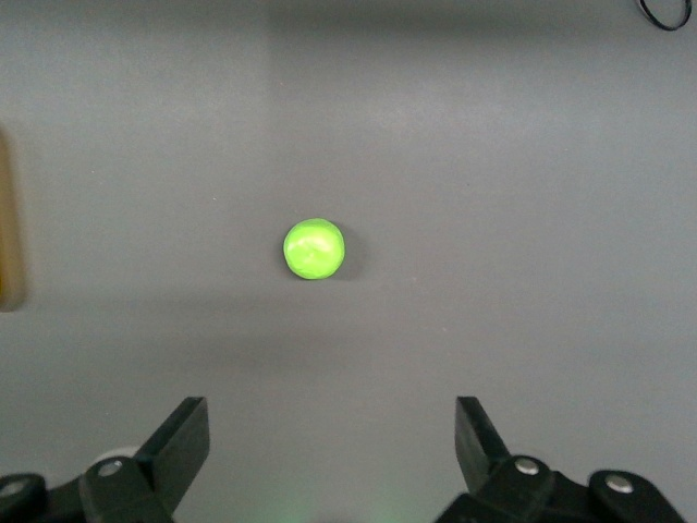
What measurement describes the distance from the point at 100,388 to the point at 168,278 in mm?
207

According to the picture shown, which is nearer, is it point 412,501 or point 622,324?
point 622,324

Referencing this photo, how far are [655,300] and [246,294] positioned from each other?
0.579 metres

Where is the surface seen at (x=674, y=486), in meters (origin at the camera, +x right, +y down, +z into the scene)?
(0.505, 0.349, 0.654)

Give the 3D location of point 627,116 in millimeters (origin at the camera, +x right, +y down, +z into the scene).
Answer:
(359, -191, 543)

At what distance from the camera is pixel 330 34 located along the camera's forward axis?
52.5 centimetres

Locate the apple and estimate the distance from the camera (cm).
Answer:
(314, 248), 51.1 cm

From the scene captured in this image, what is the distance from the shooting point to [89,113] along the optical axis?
0.546 m

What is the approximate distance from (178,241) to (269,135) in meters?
0.192

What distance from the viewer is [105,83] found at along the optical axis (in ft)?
1.766

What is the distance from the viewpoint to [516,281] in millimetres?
589

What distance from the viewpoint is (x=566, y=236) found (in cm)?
57.5

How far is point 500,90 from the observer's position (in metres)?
0.537

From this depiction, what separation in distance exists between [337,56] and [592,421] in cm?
63.9

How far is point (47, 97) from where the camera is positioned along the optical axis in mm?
542

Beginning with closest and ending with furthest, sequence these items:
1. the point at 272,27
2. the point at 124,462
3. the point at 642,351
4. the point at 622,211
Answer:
the point at 124,462 < the point at 272,27 < the point at 622,211 < the point at 642,351

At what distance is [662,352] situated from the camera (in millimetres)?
609

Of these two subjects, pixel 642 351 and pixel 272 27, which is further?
pixel 642 351
